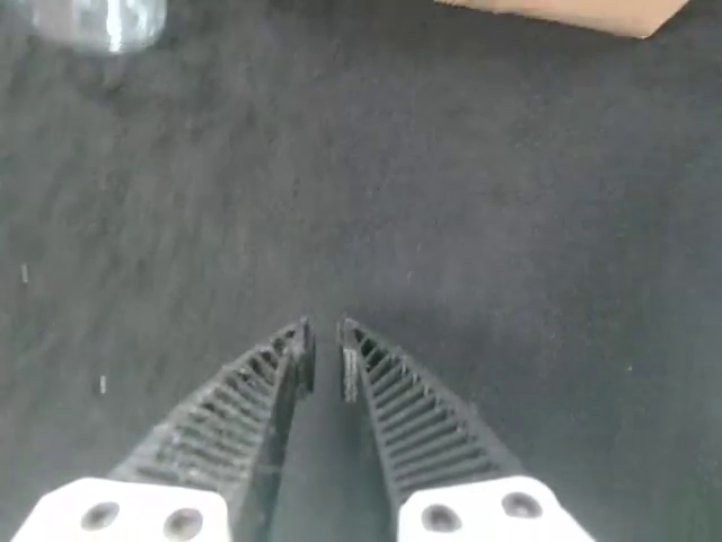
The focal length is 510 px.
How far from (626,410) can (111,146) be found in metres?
0.17

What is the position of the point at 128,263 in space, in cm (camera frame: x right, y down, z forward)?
(-6.5, 0.0, 14.8)

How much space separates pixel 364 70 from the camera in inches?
6.54

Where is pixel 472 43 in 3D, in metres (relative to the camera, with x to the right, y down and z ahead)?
(0.039, -0.074, 0.172)

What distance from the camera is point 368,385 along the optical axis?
0.10m

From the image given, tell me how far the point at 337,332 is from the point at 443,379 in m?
0.03

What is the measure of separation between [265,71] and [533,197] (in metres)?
0.09

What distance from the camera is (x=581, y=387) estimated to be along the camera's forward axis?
0.15 metres

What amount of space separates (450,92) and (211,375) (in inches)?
4.55

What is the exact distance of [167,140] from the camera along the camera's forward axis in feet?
0.51

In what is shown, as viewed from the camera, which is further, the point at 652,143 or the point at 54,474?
the point at 652,143

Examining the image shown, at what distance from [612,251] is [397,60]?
92mm

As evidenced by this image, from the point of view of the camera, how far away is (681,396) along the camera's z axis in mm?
155

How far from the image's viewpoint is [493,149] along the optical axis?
6.50 inches

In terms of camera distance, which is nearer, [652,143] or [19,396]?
[19,396]

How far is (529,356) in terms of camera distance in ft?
0.50

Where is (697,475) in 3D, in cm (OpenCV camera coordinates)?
(10.1, 6.2, 15.1)

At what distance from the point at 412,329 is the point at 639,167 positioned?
0.09 m

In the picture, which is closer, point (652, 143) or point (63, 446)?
point (63, 446)

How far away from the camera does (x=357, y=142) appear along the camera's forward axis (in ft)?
0.53

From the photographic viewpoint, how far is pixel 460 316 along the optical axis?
0.15 meters
